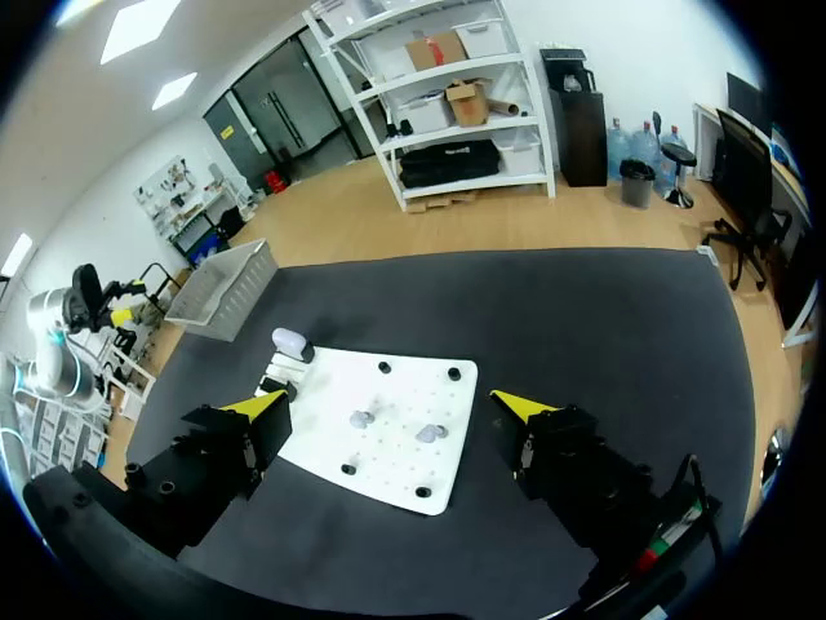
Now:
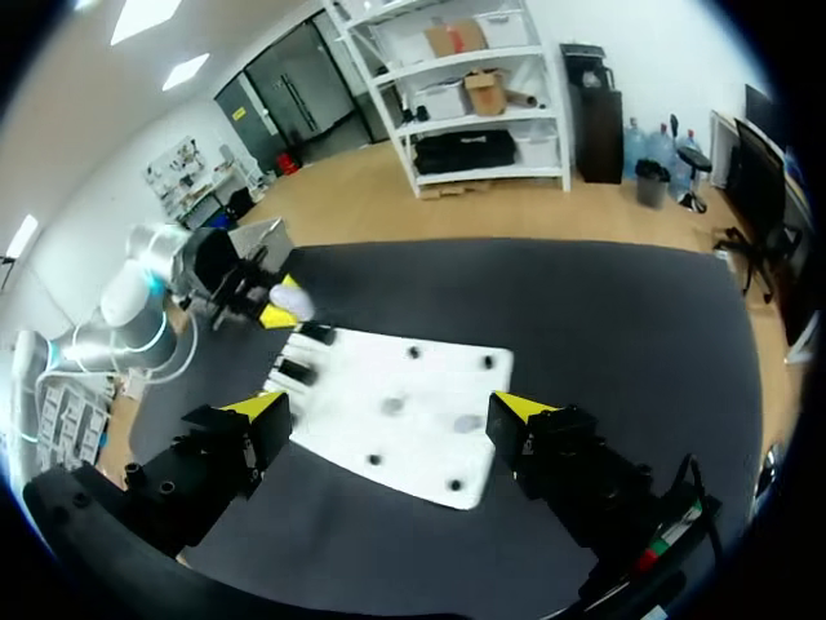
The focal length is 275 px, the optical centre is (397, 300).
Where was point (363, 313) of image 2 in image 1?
[339, 331]
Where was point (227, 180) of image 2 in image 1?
[218, 199]
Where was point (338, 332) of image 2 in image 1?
[317, 350]
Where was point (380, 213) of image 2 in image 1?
[367, 229]
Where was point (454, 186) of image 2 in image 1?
[440, 198]
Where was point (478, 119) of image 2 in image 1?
[461, 130]
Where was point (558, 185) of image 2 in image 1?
[543, 191]
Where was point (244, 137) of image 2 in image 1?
[233, 156]
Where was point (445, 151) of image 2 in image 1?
[430, 164]
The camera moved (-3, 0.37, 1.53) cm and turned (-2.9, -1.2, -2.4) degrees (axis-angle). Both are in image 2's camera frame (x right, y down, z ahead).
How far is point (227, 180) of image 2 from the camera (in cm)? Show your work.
Match in image 1: (218, 199)
Lens distortion: too large to triangulate
Depth by eye: about 347.5 cm
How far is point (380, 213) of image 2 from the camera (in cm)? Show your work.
Match in image 1: (367, 229)
Lens distortion: small
Corrected for the turn = (367, 229) rotated by (2.9, 1.2, 2.4) degrees = (376, 213)
Parallax in x = 376 - 380 = -4 px, too small to triangulate
Depth by eye: about 205.1 cm
